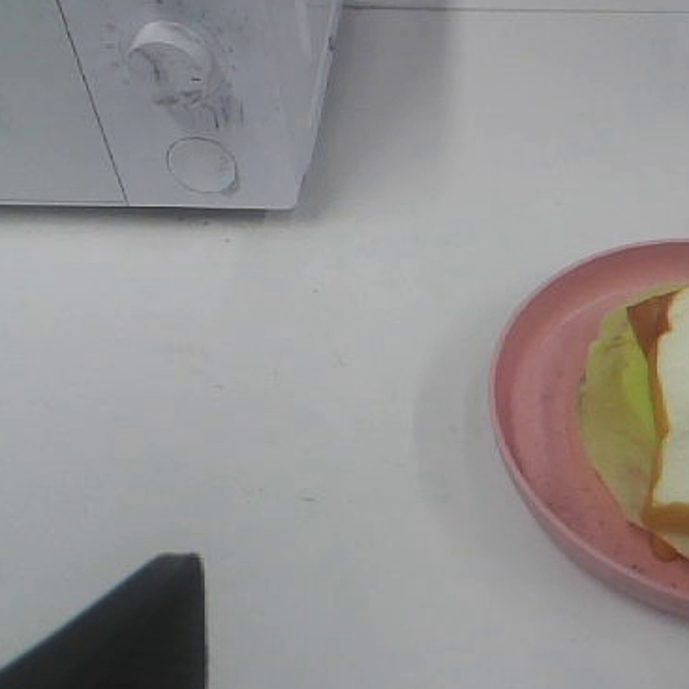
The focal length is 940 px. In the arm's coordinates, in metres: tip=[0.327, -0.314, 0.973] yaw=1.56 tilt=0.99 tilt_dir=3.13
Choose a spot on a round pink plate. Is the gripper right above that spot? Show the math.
Round pink plate: at (532, 415)
Where the gripper would land: below the picture
Gap right in the picture ≈ 0.034 m
Gap up in the picture ≈ 0.197 m
Picture right, in the arm's axes = (cos(yaw), sin(yaw)) = (cos(1.56), sin(1.56)) = (0.011, 1.000)
Picture up, in the arm's axes = (-sin(yaw), cos(yaw)) = (-1.000, 0.011)
Move = gap right × picture right + gap up × picture up = 0.034 × (0.011, 1.000) + 0.197 × (-1.000, 0.011) = (-0.197, 0.036) m
Target = tip + move = (0.327, -0.314) + (-0.197, 0.036) = (0.130, -0.278) m
Distance to move = √((-0.197)² + 0.036²) = 0.200 m
Lined up (within 0.02 m)? 0.200 ≥ 0.02, so no
